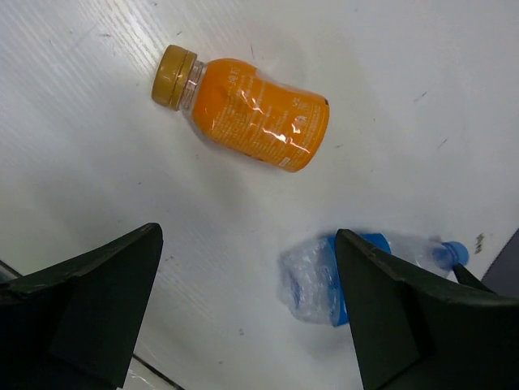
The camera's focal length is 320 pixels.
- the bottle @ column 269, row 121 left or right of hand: right
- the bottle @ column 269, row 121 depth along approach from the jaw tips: 8.7 cm
